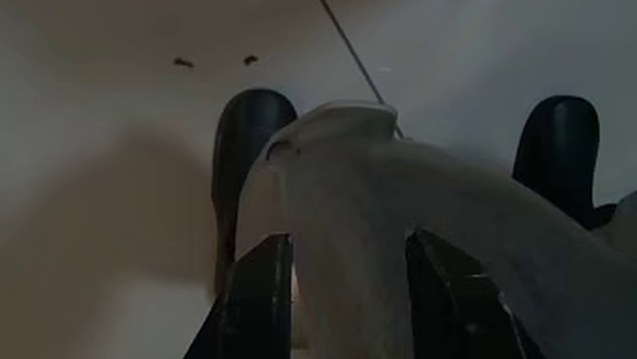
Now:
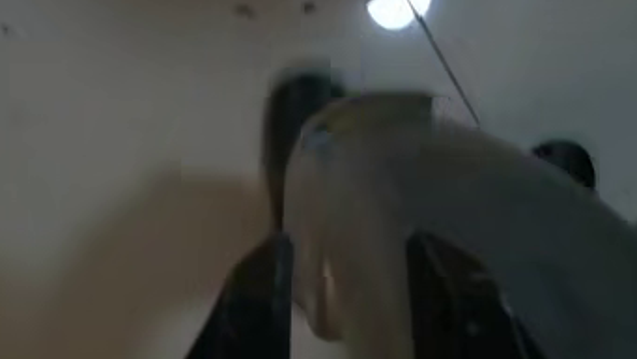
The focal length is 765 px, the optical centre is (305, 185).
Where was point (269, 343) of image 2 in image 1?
on the gripper
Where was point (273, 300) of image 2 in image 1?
on the gripper
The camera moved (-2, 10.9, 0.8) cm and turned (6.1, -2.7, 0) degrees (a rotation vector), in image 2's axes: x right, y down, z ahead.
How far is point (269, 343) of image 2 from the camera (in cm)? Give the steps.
Match in image 1: it moves with the camera, so can't triangulate
Depth by eye ≈ 8.9 cm
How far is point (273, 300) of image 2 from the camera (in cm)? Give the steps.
Match in image 1: it moves with the camera, so can't triangulate
Depth by eye ≈ 9.6 cm
